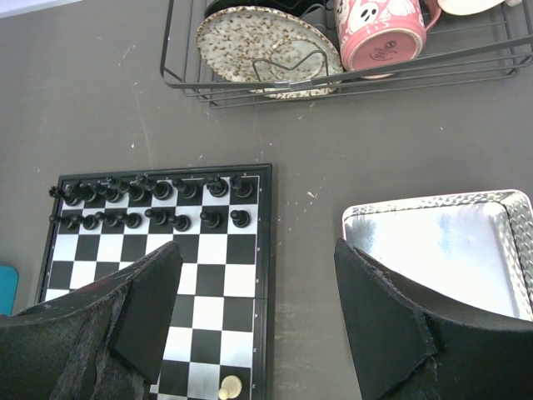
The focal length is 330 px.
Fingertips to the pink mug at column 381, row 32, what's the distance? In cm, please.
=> 27.2 cm
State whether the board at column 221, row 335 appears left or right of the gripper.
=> Left
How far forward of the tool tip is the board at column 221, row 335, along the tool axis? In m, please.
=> 0.038 m
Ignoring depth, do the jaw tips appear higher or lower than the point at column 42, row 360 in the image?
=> Higher
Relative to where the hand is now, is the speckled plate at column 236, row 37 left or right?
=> Left
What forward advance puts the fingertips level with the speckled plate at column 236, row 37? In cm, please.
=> 28.8 cm
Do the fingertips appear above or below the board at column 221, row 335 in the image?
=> Above
